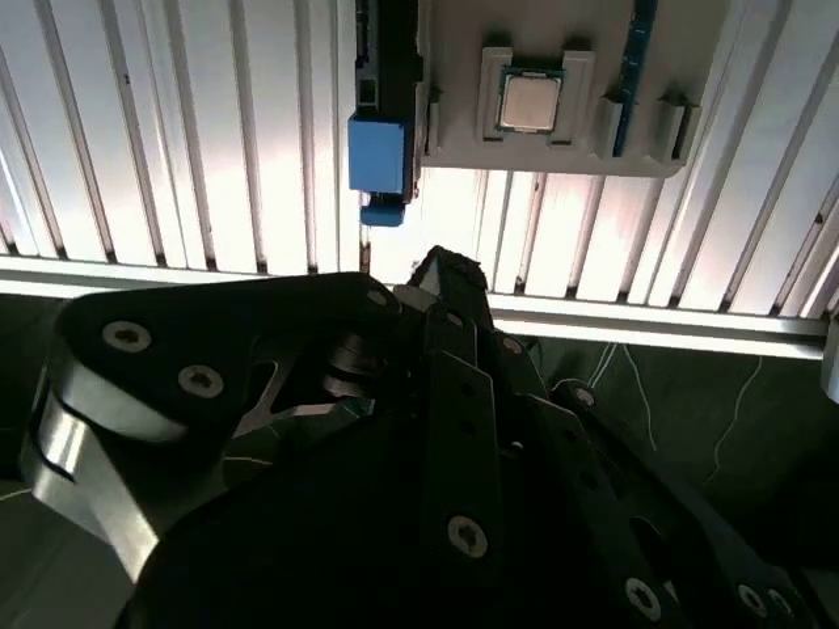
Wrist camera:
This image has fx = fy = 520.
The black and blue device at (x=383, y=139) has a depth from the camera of 19.0 cm.
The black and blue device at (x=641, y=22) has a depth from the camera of 28.3 cm.
